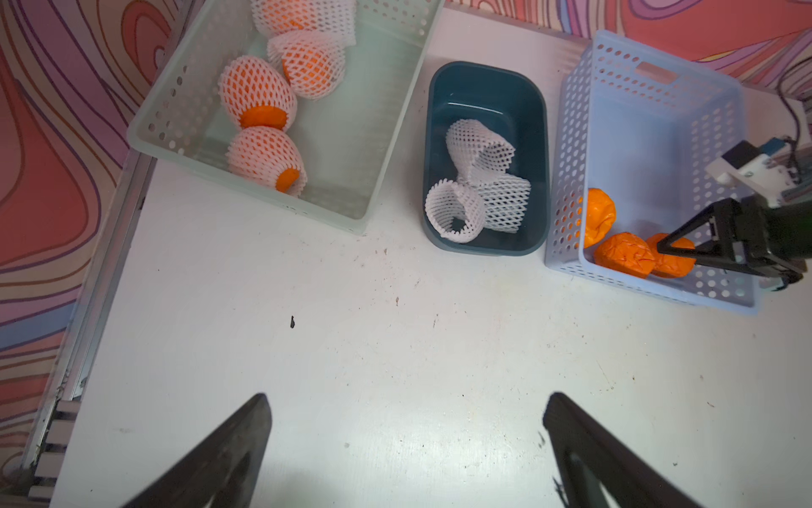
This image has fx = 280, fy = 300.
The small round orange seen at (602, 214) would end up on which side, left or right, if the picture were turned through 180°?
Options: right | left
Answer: left
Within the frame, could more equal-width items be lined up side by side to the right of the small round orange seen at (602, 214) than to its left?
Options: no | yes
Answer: no
